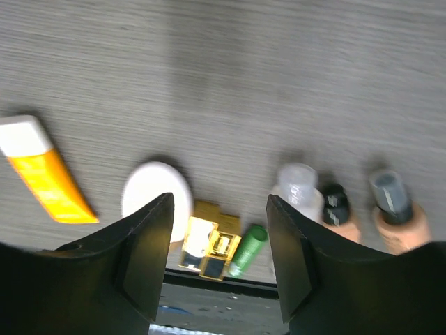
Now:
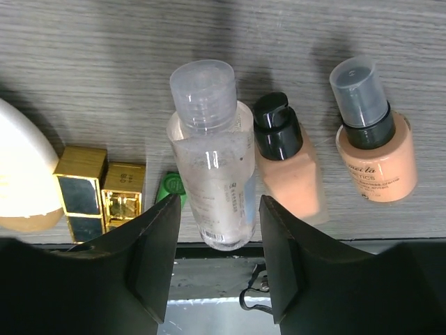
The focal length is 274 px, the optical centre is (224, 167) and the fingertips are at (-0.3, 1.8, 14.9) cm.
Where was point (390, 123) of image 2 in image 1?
[410, 210]
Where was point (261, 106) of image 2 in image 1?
[327, 192]
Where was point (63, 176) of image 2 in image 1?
[196, 219]
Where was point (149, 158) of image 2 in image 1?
[244, 213]
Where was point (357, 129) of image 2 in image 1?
[388, 212]
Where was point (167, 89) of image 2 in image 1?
[270, 175]
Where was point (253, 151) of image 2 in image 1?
[320, 218]
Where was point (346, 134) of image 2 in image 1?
[381, 214]
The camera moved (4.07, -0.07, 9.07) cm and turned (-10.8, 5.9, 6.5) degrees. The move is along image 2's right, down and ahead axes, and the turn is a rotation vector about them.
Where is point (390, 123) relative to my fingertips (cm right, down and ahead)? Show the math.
Same point in image 1: (410, 210)
Lens distortion: small, but there's too little parallax to triangulate reliably
Estimated depth ~ 13.2 cm
Right of the camera = (x - centre x) * depth / focal length = (390 - 224) * 13.2 / 274 = 8.0 cm
Down from the camera = (y - centre y) * depth / focal length = (123 - 167) * 13.2 / 274 = -2.1 cm
From the fingertips = (right, down, depth) - fingertips = (8.0, -2.1, 13.2) - (-0.3, 1.8, 14.9) = (8.3, -3.9, -1.7) cm
Between the fingers? no
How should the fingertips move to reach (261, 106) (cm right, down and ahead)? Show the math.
Same point in image 1: (327, 192)
Lens distortion: small
Corrected for the turn = (327, 192) rotated by (10.8, -5.9, -6.5) degrees = (295, 130)
Shift in x = 295 - 261 = 34 px
Pixels from centre = 295 - 224 = 71 px
Depth = (focal length * move right - pixels from centre * move ahead) / shift = (274 * 4.07 - 71 * 9.07) / 34 = (1115.18 - 643.97) / 34 = 471.21 / 34 = 13.9 cm
Right of the camera = (x - centre x) * depth / focal length = (261 - 224) * 13.9 / 274 = 1.9 cm
Down from the camera = (y - centre y) * depth / focal length = (106 - 167) * 13.9 / 274 = -3.1 cm
From the fingertips = (right, down, depth) - fingertips = (1.9, -3.1, 13.9) - (-0.3, 1.8, 14.9) = (2.2, -4.9, -1.0) cm
Between the fingers? no
